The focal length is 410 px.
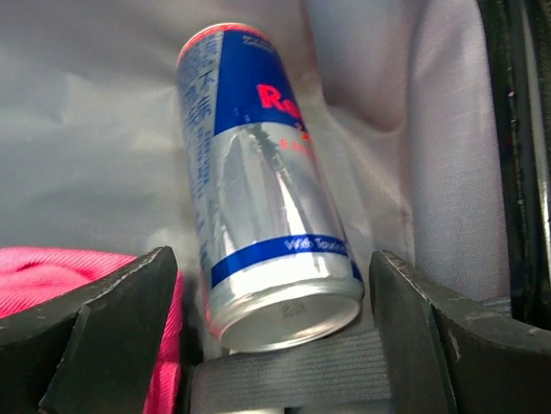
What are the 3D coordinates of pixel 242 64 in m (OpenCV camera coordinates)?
(-0.013, -0.057, 0.164)

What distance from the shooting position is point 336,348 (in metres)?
0.131

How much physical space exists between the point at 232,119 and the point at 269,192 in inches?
1.36

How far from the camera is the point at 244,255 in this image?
12.2 centimetres

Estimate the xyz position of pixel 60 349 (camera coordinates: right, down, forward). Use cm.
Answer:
(-4.2, 2.8, 7.9)

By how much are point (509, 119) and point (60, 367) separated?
0.393ft

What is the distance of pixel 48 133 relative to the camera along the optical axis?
0.698ft

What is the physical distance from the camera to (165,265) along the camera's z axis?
0.474 feet

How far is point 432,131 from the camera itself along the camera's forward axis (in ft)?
0.423

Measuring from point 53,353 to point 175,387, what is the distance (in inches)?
3.45

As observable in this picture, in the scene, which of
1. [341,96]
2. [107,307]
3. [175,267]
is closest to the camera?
[107,307]

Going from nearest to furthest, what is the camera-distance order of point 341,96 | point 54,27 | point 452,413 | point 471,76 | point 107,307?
point 452,413 → point 107,307 → point 471,76 → point 341,96 → point 54,27

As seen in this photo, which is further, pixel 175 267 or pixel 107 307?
pixel 175 267

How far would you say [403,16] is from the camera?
151 millimetres

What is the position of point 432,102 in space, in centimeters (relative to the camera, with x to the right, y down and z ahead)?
(5.1, -3.4, 13.1)

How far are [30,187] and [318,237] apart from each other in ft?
0.519

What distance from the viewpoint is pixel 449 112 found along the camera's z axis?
125 millimetres

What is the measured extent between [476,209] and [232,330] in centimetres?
7.8

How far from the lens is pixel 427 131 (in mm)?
131

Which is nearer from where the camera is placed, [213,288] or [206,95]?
[213,288]

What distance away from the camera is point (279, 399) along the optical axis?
13.6 centimetres

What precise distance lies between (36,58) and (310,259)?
196mm

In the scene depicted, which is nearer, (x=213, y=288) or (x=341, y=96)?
(x=213, y=288)
